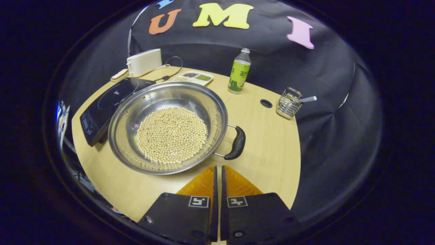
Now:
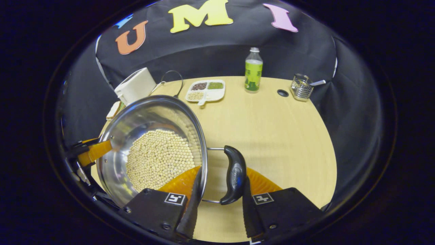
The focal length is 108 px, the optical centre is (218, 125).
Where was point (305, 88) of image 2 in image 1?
[294, 104]
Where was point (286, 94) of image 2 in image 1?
[270, 106]
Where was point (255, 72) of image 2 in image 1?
[239, 71]
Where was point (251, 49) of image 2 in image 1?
[242, 49]
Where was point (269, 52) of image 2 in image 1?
[273, 64]
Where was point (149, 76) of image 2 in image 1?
[159, 57]
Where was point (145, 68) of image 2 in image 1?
[159, 49]
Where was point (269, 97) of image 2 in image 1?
[249, 102]
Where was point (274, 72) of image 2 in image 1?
[271, 85]
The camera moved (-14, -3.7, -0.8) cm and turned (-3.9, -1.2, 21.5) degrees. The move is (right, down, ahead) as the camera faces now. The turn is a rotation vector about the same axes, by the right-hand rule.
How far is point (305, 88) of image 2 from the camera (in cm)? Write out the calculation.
Match in image 1: (294, 104)
Lens distortion: too large to triangulate
Depth ~ 31.4 cm
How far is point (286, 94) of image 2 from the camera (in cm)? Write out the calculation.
Match in image 1: (270, 106)
Lens distortion: too large to triangulate
Depth ~ 39.5 cm
